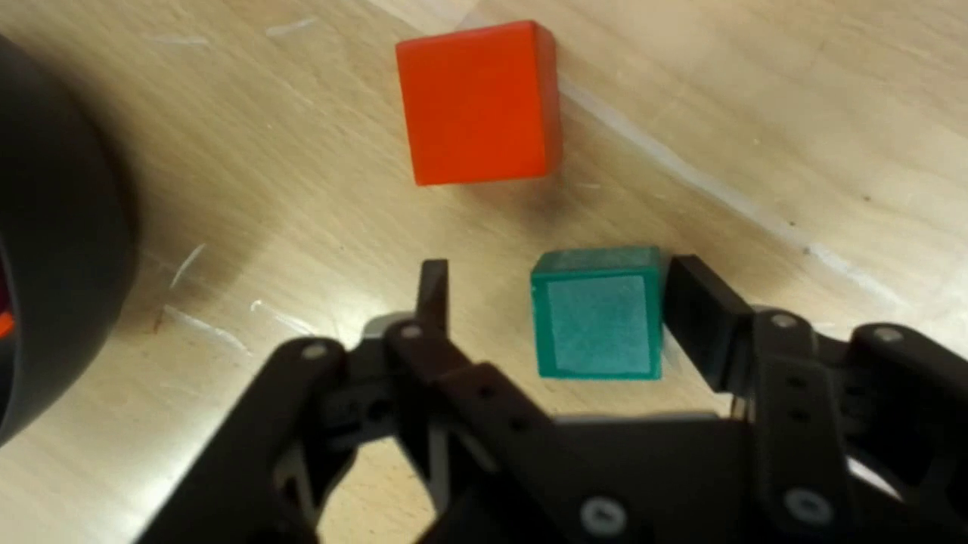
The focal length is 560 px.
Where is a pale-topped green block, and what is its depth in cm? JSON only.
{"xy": [598, 325], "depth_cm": 15.7}
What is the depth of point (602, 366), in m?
0.160
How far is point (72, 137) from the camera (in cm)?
18.1
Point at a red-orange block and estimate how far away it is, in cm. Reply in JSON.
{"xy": [480, 106], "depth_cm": 15.2}
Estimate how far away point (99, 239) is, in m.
0.186
